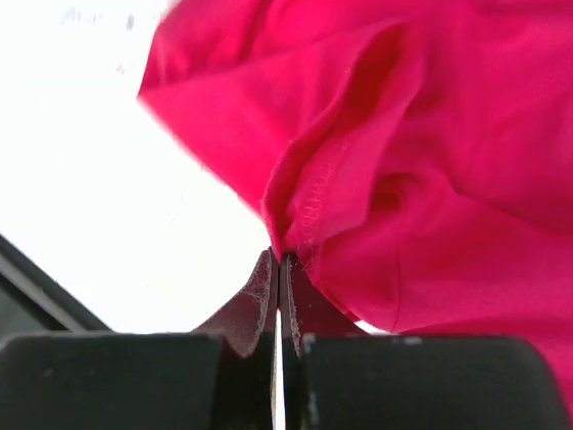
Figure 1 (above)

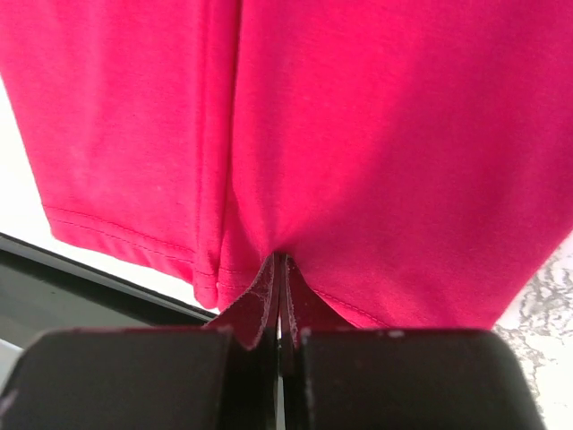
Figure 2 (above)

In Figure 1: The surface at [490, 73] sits 0.176 m from the camera.
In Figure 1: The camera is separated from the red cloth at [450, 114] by 0.180 m.
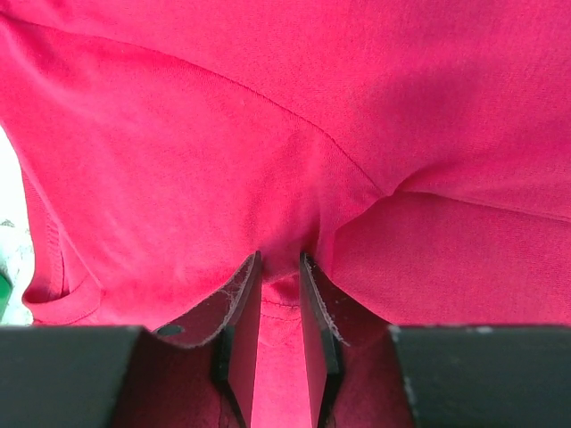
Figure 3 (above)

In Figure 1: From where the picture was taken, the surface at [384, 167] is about 0.183 m away.
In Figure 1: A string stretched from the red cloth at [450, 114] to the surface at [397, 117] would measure 0.027 m.
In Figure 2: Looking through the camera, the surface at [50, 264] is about 0.235 m away.
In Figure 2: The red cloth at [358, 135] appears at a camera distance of 0.110 m.
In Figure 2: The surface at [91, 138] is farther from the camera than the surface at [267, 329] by 0.069 m.
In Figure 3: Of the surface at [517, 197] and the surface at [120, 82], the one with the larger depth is the surface at [120, 82].
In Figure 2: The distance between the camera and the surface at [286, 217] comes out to 0.133 m.
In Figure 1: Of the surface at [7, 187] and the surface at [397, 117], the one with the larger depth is the surface at [7, 187].
